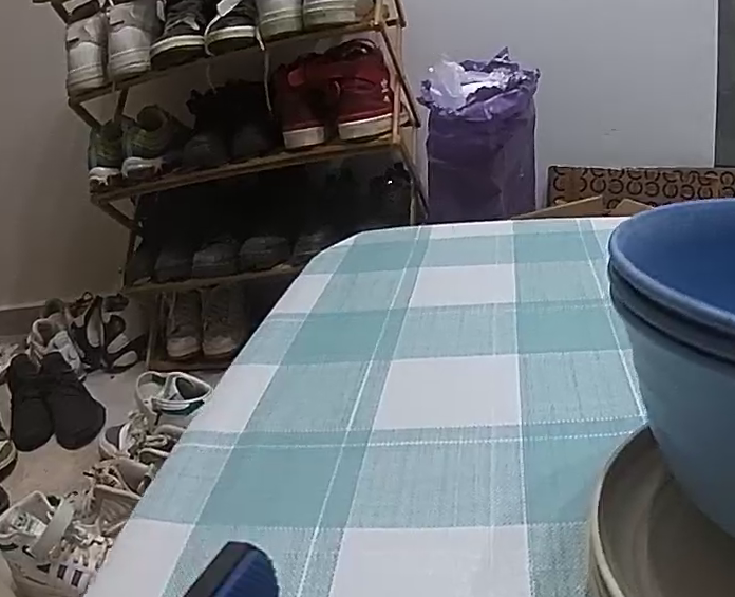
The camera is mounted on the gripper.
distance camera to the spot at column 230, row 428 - 13.6 in
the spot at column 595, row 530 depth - 6.9 in
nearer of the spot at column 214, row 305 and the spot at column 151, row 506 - the spot at column 151, row 506
